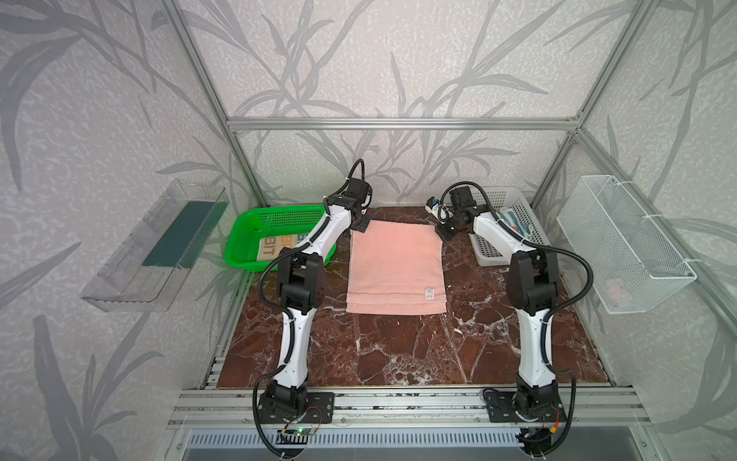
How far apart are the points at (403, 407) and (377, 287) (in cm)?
36.5
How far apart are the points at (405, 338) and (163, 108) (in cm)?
91.3
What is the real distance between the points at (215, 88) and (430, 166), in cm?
77.4
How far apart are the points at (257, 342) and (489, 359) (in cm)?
70.4
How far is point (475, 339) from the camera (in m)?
0.877
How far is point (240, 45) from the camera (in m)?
0.797
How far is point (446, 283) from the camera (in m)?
0.994
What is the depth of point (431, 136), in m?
1.034
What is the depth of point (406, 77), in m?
0.879
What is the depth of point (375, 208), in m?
1.242
